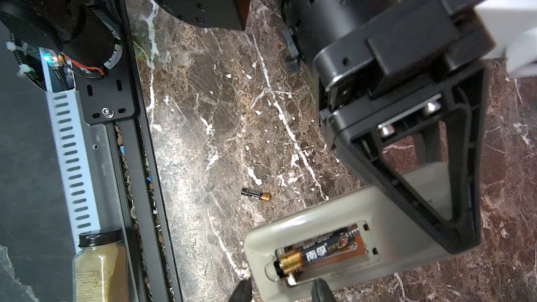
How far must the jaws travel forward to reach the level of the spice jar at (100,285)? 11 centimetres
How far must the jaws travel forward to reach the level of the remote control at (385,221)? 3 centimetres
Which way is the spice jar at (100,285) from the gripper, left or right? left
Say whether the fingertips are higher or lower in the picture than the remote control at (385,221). lower
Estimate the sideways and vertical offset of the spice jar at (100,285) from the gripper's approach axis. left 22 centimetres; down 14 centimetres
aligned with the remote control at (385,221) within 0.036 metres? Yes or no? no
